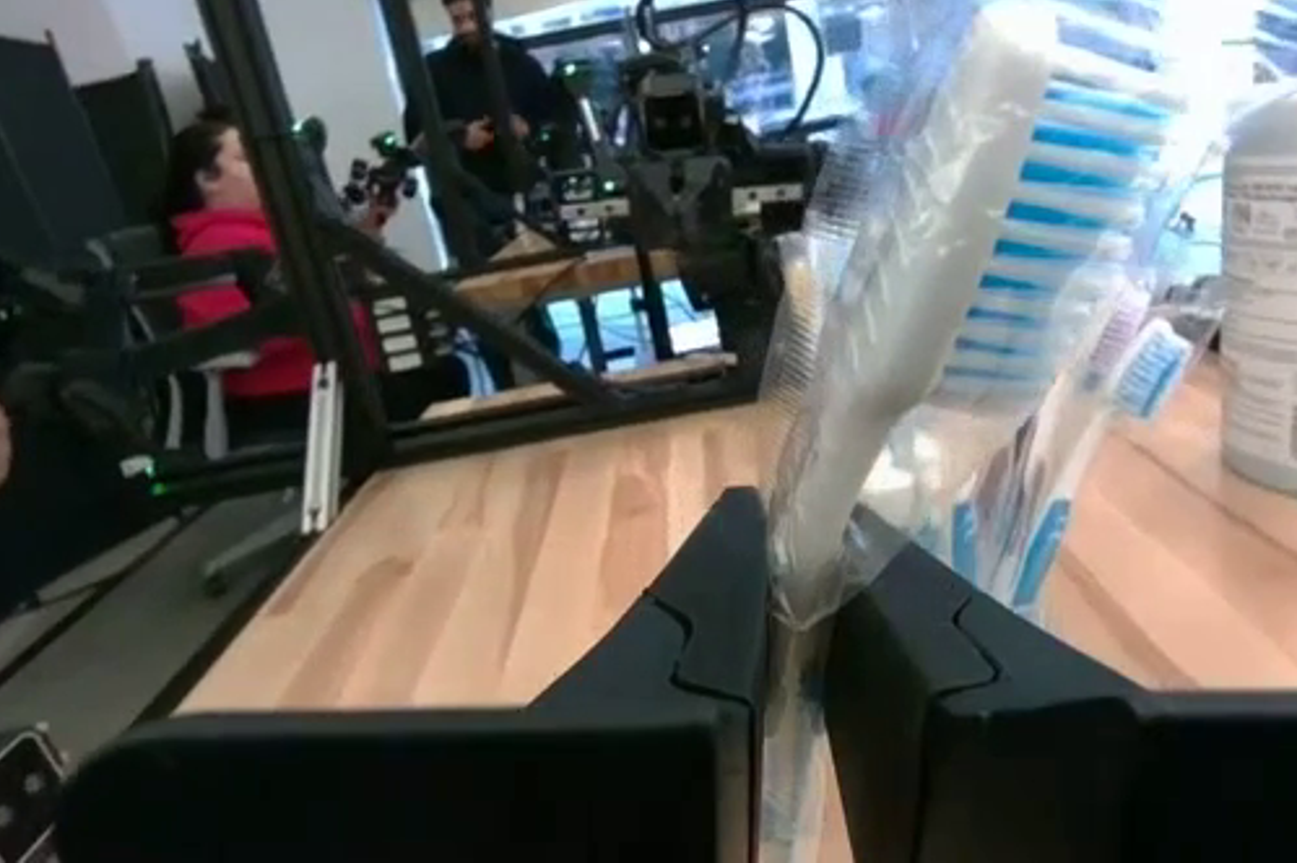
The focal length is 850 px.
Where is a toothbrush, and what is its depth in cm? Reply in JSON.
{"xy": [1001, 240], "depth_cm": 7.0}
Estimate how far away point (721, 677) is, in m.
0.06
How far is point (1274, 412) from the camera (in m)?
0.45
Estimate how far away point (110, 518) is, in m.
3.02
